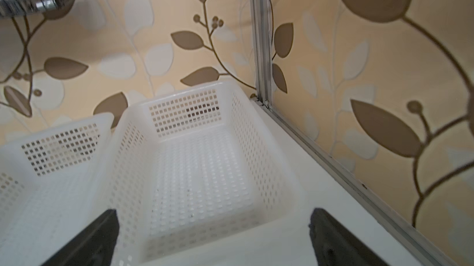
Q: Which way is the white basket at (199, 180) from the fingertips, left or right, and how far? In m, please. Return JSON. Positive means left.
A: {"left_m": 0.025}
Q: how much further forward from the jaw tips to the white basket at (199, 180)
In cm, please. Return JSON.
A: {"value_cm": 21.2}
